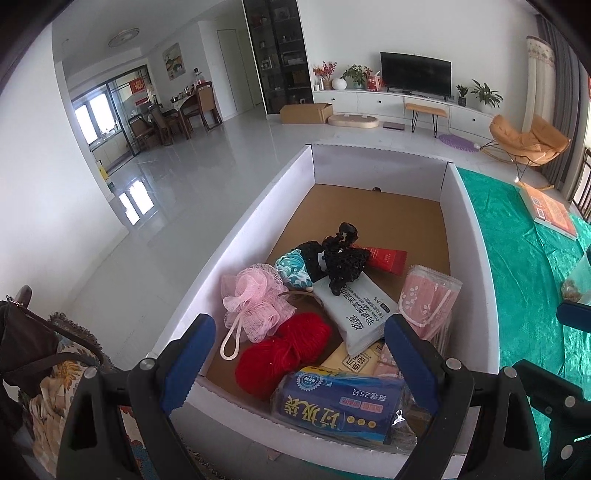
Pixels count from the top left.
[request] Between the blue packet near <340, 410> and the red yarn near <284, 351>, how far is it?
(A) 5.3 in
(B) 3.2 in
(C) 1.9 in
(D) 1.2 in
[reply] B
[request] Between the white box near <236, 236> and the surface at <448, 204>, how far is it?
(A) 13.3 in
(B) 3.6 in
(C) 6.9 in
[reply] A
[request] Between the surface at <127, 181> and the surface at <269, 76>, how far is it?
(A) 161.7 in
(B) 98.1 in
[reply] B
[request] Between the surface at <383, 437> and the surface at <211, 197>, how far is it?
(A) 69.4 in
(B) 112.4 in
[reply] A
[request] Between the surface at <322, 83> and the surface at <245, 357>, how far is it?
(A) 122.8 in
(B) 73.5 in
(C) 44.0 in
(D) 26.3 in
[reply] A
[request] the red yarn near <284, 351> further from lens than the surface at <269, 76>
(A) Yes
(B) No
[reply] B
